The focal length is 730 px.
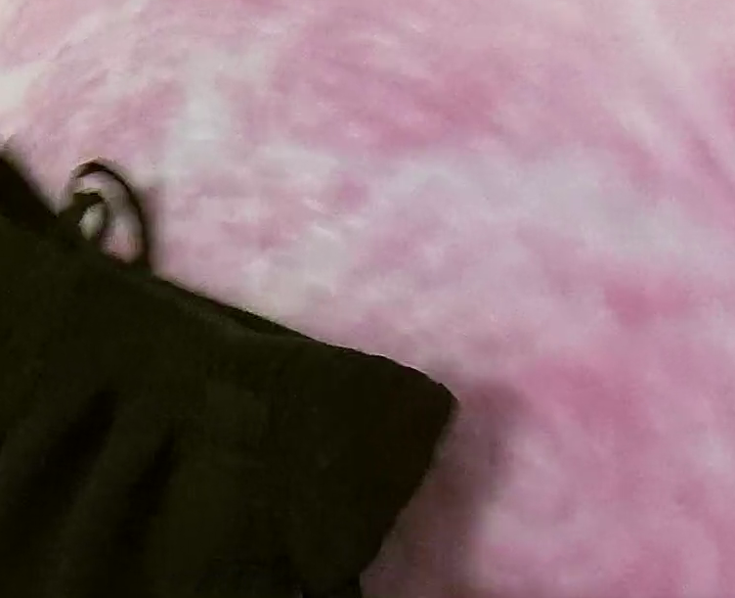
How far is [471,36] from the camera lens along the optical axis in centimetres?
21.1

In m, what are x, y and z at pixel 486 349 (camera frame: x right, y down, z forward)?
(0.029, 0.012, 0.175)

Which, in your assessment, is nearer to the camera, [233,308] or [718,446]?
[718,446]

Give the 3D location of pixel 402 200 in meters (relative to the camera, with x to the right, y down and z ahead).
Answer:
(0.010, -0.028, 0.202)

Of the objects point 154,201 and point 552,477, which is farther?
point 154,201

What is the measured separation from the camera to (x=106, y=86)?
30.4 cm

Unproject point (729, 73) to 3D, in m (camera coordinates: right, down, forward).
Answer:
(0.094, -0.062, 0.168)

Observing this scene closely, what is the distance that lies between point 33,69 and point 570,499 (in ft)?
1.14

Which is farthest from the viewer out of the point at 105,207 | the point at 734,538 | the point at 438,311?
the point at 105,207

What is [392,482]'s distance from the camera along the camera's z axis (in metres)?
0.15

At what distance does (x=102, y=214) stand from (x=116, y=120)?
0.194 ft

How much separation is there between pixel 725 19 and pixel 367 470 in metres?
0.15

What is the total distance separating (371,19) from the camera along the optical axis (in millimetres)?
233

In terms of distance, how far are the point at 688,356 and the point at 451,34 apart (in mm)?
122

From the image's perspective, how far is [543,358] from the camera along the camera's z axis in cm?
16.7

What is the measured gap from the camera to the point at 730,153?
0.527ft

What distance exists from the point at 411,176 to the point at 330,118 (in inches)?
1.53

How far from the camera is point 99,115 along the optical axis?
0.30 m

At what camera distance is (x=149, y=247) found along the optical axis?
9.52 inches

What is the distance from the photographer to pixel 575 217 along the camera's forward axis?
0.17 m

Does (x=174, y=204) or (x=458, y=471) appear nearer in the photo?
(x=458, y=471)

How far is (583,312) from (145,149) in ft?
0.59

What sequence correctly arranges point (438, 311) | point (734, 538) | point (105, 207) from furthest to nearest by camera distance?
point (105, 207) > point (438, 311) > point (734, 538)
